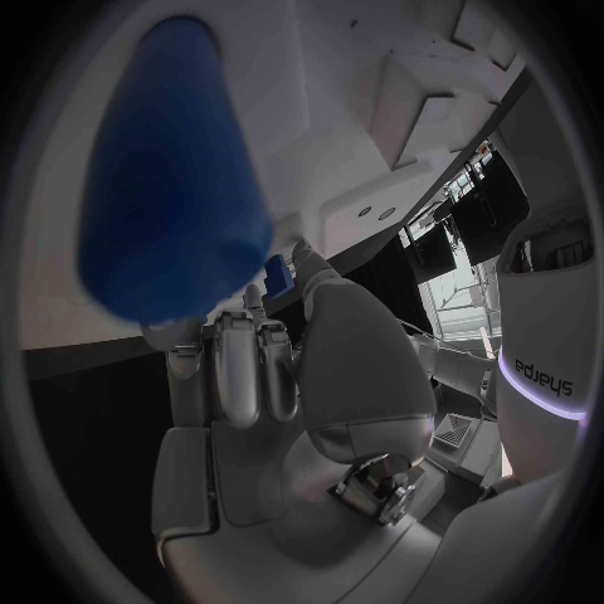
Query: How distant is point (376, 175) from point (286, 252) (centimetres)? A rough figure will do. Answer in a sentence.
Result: A string stretched from point (286, 252) to point (376, 175) would measure 9 centimetres.
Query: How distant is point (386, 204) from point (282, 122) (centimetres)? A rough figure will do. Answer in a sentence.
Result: A string stretched from point (282, 122) to point (386, 204) would measure 14 centimetres.
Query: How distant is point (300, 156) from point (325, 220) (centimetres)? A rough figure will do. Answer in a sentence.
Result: A string stretched from point (325, 220) to point (300, 156) would measure 6 centimetres.
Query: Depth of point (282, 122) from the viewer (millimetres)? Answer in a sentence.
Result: From the lens, point (282, 122) is about 36 millimetres away.
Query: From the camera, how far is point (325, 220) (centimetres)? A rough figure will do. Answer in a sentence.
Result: Measured from the camera, point (325, 220) is 13 centimetres away.
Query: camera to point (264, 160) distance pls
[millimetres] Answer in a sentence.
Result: From the lens, point (264, 160) is about 62 millimetres away.
